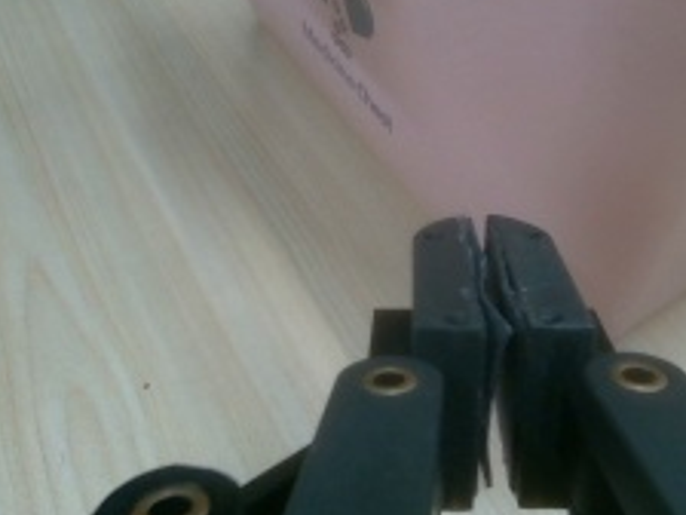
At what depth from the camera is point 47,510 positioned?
6.99 inches

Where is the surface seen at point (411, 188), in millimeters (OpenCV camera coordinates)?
(23, -22, 215)

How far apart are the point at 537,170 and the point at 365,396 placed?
3.38 inches

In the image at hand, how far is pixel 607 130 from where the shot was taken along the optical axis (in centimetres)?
11.2

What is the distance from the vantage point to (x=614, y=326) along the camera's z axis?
0.562ft

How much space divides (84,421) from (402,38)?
0.433 ft

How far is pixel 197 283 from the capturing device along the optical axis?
21.1 cm

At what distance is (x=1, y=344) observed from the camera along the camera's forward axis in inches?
8.16

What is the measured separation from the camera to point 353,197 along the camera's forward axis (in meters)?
0.224

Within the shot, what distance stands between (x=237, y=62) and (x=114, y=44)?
5.5cm

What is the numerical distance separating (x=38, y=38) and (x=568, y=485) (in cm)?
29.0

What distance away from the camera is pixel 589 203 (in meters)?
0.132

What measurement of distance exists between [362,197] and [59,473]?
0.117m

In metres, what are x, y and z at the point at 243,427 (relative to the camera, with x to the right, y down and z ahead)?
(-0.026, 0.045, 0.183)

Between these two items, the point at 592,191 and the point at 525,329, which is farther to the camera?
the point at 592,191

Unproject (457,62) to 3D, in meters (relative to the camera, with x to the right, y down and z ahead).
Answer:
(0.025, -0.042, 0.140)

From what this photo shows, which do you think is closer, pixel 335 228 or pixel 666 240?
pixel 666 240

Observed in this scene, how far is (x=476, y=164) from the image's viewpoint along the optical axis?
0.162 metres

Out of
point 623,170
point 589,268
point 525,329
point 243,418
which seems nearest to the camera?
point 525,329

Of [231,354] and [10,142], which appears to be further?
[10,142]

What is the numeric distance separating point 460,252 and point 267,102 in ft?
0.593

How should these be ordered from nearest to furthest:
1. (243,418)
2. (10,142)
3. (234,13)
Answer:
1. (243,418)
2. (10,142)
3. (234,13)

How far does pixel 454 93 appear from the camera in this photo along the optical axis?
150 mm
